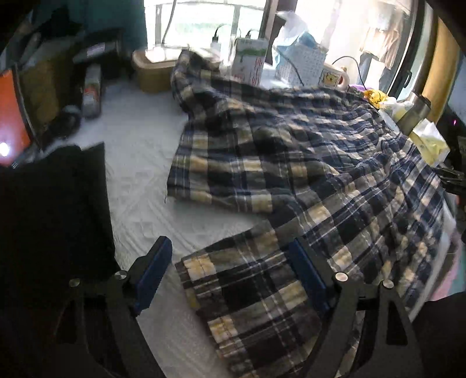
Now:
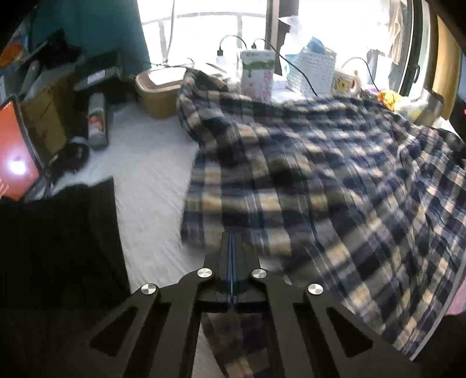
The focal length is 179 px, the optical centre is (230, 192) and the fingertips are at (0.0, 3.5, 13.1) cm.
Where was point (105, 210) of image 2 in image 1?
[95, 171]
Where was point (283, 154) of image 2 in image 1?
[267, 127]
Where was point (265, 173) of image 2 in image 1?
[249, 142]
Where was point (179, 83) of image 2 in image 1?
[175, 62]
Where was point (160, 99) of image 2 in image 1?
[154, 75]
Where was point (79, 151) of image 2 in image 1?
[71, 120]
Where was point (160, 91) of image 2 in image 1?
[155, 68]
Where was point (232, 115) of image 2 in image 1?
[222, 93]
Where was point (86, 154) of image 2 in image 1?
[78, 123]
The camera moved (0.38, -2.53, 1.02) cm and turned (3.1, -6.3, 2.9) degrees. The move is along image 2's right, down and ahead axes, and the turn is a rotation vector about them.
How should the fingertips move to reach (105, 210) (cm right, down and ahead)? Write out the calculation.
Match in image 1: (95, 171)
Lens distortion: too large to triangulate
Depth ~ 14.6 cm
Right of the camera ~ -12.5 cm
Down from the camera ~ 1.8 cm
From the fingertips = (right, down, depth) - fingertips = (-12.5, 1.8, 14.6) - (0.0, 3.5, 13.1) = (-12.5, -1.7, 1.5) cm
Between the fingers? no
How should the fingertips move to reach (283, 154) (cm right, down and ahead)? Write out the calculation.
Match in image 1: (267, 127)
Lens distortion: too large to triangulate
Depth ~ 16.7 cm
Right of the camera ~ 5.2 cm
Down from the camera ~ -3.7 cm
From the fingertips = (right, down, depth) - fingertips = (5.2, -3.7, 16.7) - (0.0, 3.5, 13.1) = (5.2, -7.2, 3.6) cm
Between the fingers? no
